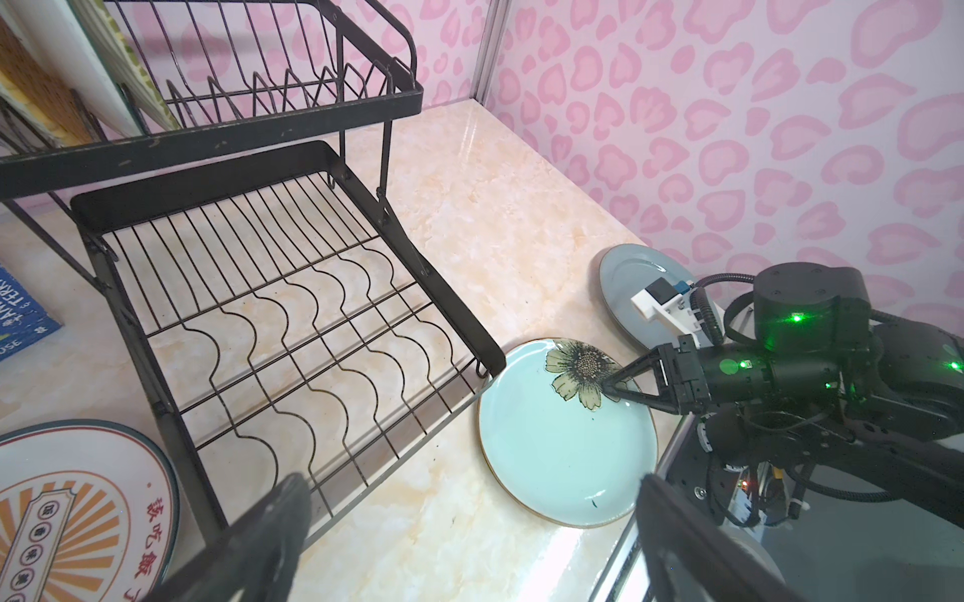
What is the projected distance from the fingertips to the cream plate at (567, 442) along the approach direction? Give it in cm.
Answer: 22.7 cm
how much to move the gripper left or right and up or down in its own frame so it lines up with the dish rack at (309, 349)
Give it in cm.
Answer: 18.1 cm to the left, 13.5 cm down
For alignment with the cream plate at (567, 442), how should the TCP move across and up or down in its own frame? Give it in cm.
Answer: 12.2 cm to the right, 23.5 cm down
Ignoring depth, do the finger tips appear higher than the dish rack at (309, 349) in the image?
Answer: no
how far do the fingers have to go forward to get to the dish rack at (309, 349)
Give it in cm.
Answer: 26.7 cm
